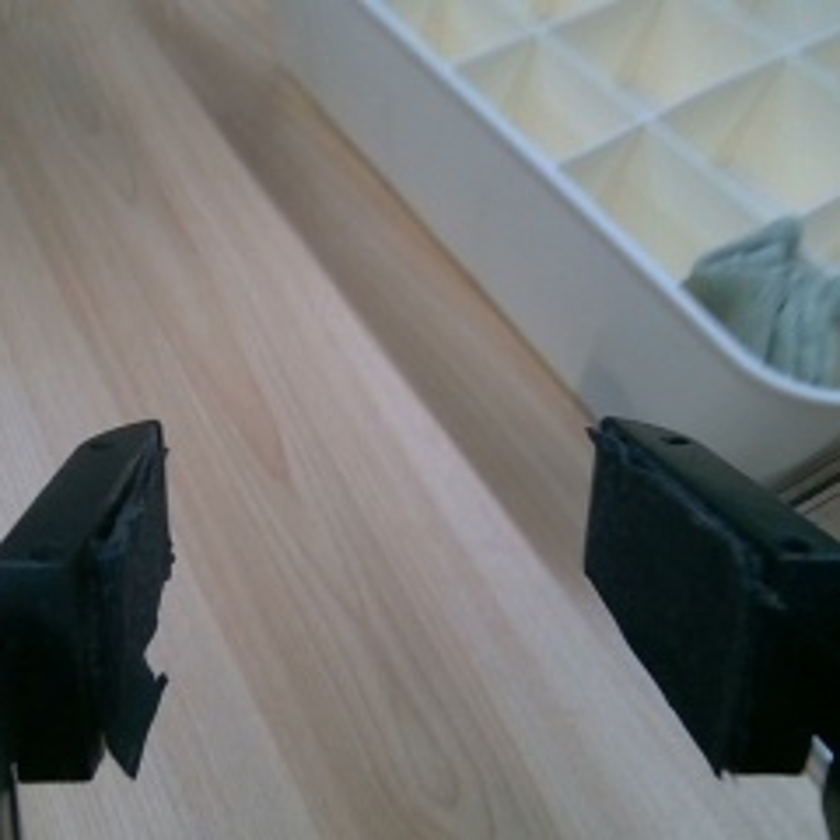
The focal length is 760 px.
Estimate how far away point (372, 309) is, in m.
0.28
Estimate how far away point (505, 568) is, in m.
0.23
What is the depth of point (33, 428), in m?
0.26
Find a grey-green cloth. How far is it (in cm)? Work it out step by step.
Position in the image: (782, 302)
Opposite edges: (733, 245), (839, 351)
Size in the image = √((839 - 733)² + (351 - 245)²) = 150 px
Actual size ≈ 4.0 cm
Depth = focal length · actual size / size in the image = 760 · 4.0 / 150 = 20.3 cm
